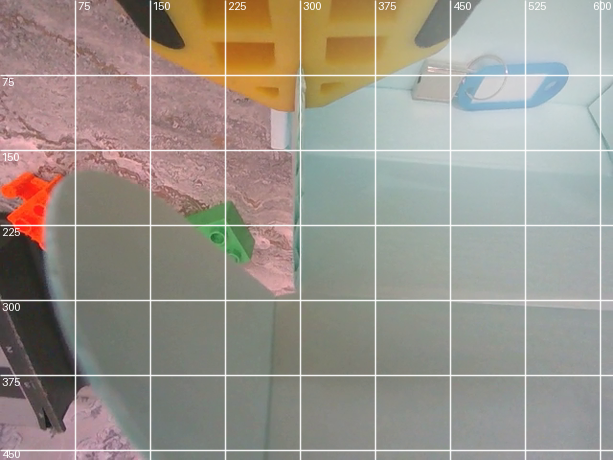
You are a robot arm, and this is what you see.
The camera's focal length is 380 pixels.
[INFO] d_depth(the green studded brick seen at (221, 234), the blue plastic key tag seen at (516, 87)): 0.037 m
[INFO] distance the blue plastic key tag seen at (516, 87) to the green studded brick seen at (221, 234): 0.157 m
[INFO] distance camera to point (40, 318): 0.250 m
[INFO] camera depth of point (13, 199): 0.219 m
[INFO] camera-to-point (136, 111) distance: 0.187 m
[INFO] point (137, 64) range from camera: 0.174 m
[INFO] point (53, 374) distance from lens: 0.272 m
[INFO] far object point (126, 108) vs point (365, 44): point (126, 108)
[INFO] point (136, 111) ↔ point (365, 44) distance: 0.153 m
